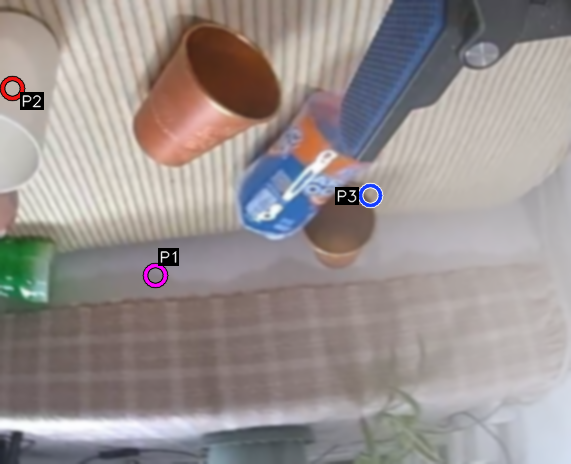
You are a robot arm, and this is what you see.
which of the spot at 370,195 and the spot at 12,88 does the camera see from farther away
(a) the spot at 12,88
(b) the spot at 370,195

(b) the spot at 370,195

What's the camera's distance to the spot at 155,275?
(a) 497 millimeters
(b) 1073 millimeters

(a) 497 millimeters

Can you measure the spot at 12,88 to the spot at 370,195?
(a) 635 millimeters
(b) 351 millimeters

(b) 351 millimeters

